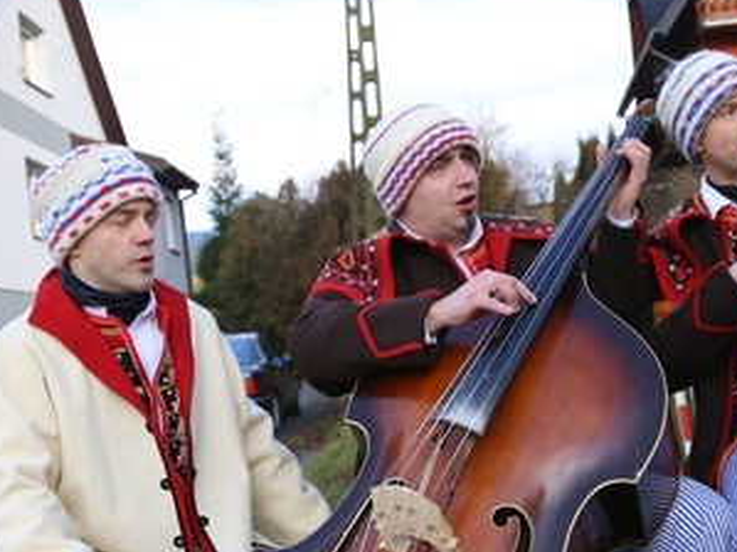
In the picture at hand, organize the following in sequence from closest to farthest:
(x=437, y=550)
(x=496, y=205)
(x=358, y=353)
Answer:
(x=437, y=550)
(x=358, y=353)
(x=496, y=205)

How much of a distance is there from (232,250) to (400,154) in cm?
2028

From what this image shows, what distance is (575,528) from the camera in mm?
2419

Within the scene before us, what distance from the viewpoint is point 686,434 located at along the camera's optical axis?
357cm

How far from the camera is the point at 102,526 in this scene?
2995 millimetres

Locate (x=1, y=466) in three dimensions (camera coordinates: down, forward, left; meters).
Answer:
(0.40, 2.88, 0.76)

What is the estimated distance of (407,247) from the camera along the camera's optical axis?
11.0 ft

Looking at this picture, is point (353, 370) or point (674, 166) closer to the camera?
point (353, 370)

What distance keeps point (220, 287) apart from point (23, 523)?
2136 centimetres

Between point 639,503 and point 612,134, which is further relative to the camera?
point 612,134

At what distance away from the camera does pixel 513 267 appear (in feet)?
11.3

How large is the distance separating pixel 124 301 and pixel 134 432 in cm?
31

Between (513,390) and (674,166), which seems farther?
(674,166)

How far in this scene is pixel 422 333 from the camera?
2859mm

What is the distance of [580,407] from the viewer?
2.60 meters

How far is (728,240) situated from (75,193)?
62.2 inches

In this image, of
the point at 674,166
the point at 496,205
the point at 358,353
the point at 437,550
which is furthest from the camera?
the point at 496,205

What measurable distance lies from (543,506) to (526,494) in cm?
4

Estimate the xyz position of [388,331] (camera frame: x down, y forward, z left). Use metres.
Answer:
(0.12, 2.89, -0.05)

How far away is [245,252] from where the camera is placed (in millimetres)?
22895

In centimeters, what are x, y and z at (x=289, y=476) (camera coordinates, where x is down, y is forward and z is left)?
(52, 343, 20)

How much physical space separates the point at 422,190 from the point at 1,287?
63.7ft

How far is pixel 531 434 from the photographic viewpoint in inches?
102
